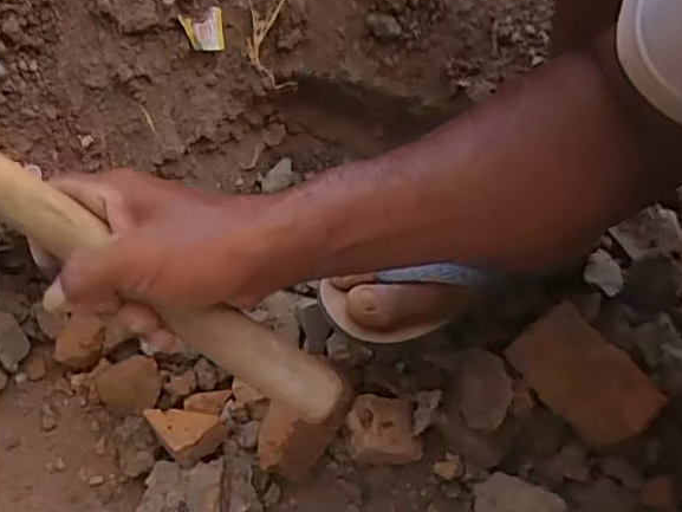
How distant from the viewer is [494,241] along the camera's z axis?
388 millimetres

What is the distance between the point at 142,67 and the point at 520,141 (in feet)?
1.040

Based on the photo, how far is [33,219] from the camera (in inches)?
12.75

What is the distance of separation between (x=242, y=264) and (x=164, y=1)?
0.283m

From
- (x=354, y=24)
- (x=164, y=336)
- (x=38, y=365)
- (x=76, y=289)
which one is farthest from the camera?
(x=38, y=365)

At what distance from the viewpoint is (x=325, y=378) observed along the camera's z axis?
37.5 cm

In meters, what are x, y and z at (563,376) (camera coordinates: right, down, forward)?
(0.174, 0.096, 0.570)

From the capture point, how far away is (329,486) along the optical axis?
640 millimetres

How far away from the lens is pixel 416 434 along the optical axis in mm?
609

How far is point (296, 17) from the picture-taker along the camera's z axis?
55.5cm

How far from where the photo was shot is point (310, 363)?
0.373m

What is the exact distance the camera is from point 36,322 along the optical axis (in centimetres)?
64.4

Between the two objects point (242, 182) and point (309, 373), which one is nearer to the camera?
point (309, 373)

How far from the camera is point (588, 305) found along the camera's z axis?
0.615 m

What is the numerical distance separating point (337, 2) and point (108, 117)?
0.714ft

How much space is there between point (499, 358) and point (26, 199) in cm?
41.8

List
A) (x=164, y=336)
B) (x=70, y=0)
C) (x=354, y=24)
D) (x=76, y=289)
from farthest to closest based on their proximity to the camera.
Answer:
(x=354, y=24)
(x=70, y=0)
(x=164, y=336)
(x=76, y=289)

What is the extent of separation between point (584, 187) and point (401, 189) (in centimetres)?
10.5

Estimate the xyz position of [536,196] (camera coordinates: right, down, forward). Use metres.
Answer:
(0.105, -0.033, 0.384)

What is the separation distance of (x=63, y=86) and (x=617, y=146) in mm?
403

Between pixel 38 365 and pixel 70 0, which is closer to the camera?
pixel 70 0

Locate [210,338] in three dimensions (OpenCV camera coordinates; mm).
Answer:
(-70, 44, 353)

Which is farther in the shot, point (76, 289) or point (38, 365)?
point (38, 365)
